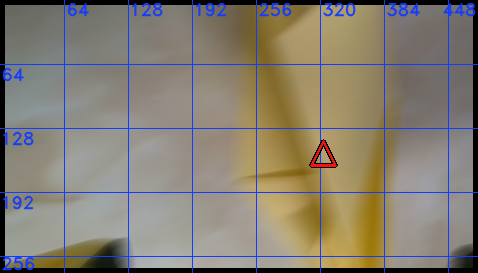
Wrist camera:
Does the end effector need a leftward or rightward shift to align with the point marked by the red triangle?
Right

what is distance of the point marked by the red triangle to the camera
About 16.7cm

